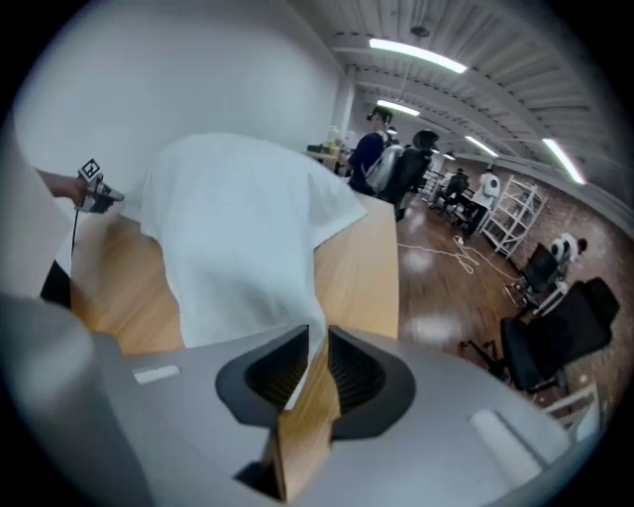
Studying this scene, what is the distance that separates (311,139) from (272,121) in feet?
4.24

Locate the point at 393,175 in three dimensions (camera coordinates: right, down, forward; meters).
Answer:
(0.621, -0.635, 1.073)

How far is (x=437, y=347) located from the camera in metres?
0.84

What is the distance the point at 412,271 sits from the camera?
142.7 centimetres

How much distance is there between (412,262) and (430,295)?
0.44m

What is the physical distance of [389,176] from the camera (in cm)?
109.0

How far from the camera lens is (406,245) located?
1803 mm

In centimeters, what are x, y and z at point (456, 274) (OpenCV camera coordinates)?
(175.3, 28.0, 148.9)

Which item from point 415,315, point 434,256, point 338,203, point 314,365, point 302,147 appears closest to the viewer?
point 314,365

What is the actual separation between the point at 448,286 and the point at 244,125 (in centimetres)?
281.5

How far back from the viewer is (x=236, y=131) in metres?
1.15

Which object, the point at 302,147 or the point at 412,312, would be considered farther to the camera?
the point at 302,147

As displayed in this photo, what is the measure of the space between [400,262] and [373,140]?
1.24m

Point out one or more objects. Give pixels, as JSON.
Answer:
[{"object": "cloth", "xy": [238, 238]}]

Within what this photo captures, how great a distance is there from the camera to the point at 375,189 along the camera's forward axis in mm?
1208

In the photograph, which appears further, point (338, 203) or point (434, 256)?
point (434, 256)

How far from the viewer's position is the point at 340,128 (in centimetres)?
315.7

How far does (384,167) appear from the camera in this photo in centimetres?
106.9
